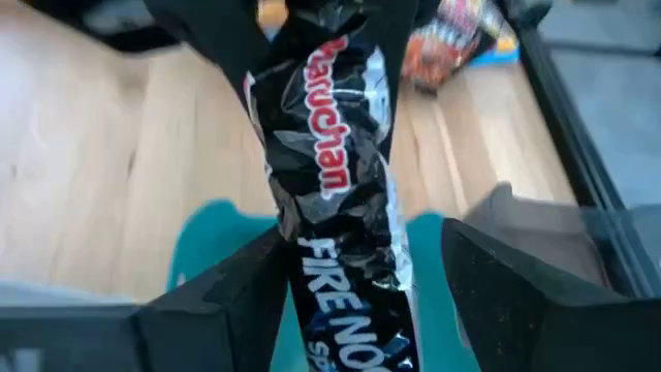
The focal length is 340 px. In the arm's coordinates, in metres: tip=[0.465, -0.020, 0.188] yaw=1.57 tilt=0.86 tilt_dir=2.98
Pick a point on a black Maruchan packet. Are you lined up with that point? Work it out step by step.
Black Maruchan packet: at (336, 176)
Spot straight below the gripper: (362, 243)
Offset right in the picture ~ -0.015 m
Offset up in the picture ~ 0.008 m
Picture right, in the arm's axes = (cos(yaw), sin(yaw)) = (cos(1.57), sin(1.57)) = (0.001, 1.000)
Picture up, in the arm's axes = (-sin(yaw), cos(yaw)) = (-1.000, 0.001)
Move = offset right * picture right + offset up * picture up = -0.015 * (0.001, 1.000) + 0.008 * (-1.000, 0.001) = (-0.008, -0.015) m
Target = tip + move = (0.465, -0.020) + (-0.008, -0.015) = (0.457, -0.035) m
Distance to move = sqrt((-0.008)**2 + (-0.015)**2) = 0.017 m
Lined up (within 0.02 m)? 0.017 < 0.02, so yes
